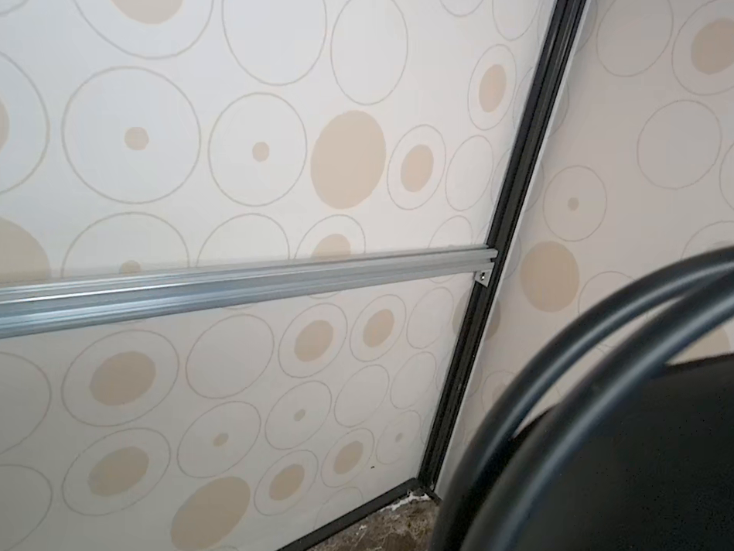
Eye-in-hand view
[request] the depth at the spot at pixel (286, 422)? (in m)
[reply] 0.719 m.
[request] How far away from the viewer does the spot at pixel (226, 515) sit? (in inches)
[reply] 28.0 in.
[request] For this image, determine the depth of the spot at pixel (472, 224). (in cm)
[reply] 79.6 cm.
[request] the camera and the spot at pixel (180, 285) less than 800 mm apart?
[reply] Yes.
